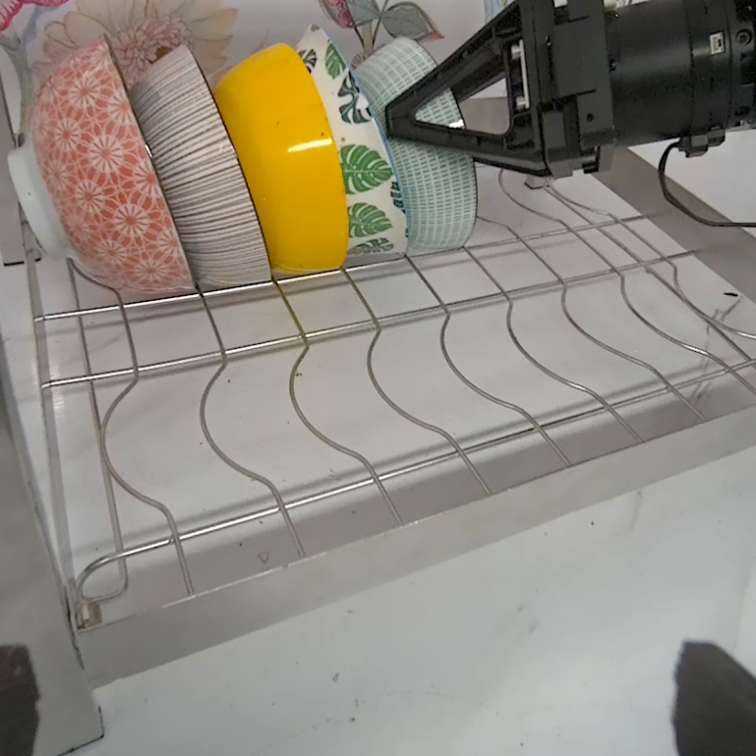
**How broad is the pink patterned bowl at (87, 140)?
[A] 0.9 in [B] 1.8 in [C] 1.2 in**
B

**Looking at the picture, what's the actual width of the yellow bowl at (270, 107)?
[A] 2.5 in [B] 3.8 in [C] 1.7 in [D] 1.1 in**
C

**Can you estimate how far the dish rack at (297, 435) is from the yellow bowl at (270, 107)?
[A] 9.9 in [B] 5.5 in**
B

